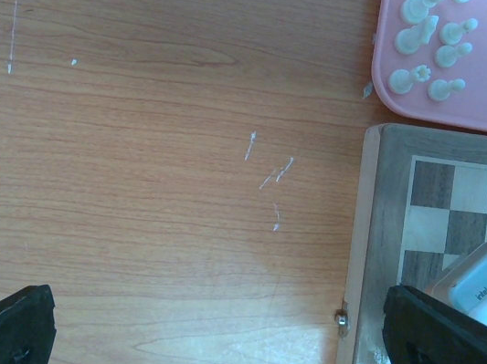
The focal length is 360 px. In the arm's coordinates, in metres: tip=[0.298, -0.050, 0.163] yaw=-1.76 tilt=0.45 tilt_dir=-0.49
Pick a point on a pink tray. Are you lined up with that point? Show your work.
Pink tray: at (482, 107)
Where the gripper would land: (188, 229)
Offset right in the picture ≈ 0.222 m
Offset up in the picture ≈ 0.088 m
Picture right, in the arm's axes = (cos(yaw), sin(yaw)) = (cos(-1.76), sin(-1.76)) = (-0.188, -0.982)
Picture up, in the arm's axes = (-sin(yaw), cos(yaw)) = (0.982, -0.188)
Move = offset right * picture right + offset up * picture up = 0.222 * (-0.188, -0.982) + 0.088 * (0.982, -0.188) = (0.045, -0.235) m
Target = tip + move = (0.298, -0.050) + (0.045, -0.235) = (0.343, -0.285) m
Length of the move = sqrt(0.045^2 + (-0.235)^2) = 0.239 m
Lined up (within 0.02 m)? 0.239 >= 0.02, so no
